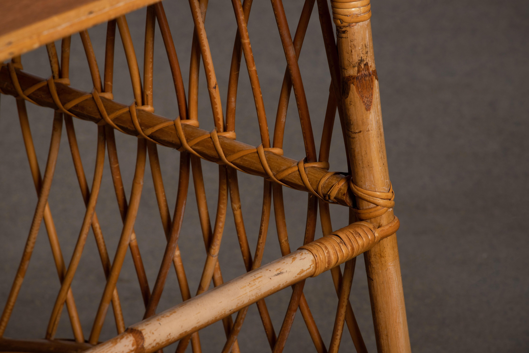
### For a two-finger grasp, how wide is the beige bamboo cane @ (48, 217)?
0.8 cm.

### For a two-finger grasp, how wide is the curved rattan rod @ (116, 165)?
0.8 cm.

### From the camera, how far is the beige bamboo cane @ (48, 217)?
78.7 cm.

### how far between the curved rattan rod @ (116, 165) and the bamboo joint wrap @ (347, 244)
27.5 cm.

### What's the distance to the curved rattan rod @ (116, 165) from the camera position?
73.5 cm.

